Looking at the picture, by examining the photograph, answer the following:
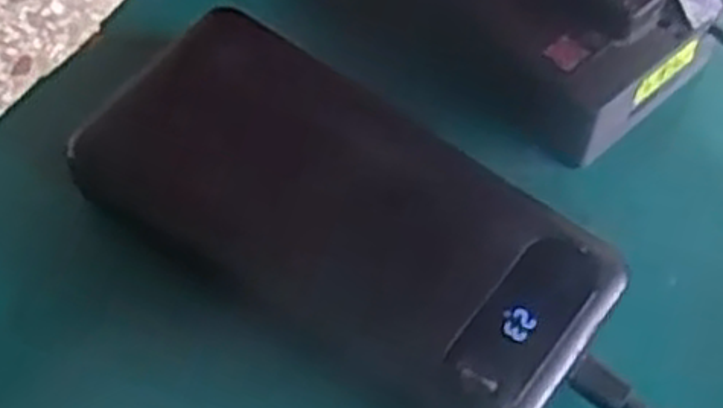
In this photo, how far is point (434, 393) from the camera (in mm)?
300

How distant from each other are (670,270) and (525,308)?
0.062 m

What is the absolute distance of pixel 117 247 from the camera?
326mm

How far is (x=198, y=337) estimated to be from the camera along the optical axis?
0.313 m

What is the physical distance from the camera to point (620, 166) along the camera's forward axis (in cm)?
36.2

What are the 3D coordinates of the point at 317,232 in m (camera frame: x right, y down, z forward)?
(-0.012, 0.008, 0.316)

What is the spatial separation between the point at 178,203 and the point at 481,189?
8.6 centimetres

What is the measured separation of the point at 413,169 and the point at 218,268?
6.1 centimetres

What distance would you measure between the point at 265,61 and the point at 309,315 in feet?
0.266

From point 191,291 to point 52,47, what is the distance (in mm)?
1034

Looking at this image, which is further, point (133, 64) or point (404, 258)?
point (133, 64)

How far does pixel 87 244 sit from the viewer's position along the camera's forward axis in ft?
1.079

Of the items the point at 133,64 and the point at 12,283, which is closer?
the point at 12,283

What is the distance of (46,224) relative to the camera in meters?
0.334

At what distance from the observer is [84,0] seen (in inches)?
52.01

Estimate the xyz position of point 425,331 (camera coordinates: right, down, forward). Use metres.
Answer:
(0.017, 0.034, 0.306)

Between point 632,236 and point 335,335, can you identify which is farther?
point 632,236

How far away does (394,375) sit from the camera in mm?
303

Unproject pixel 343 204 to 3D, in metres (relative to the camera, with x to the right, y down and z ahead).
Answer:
(-0.005, 0.000, 0.318)

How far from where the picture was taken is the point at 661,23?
347mm
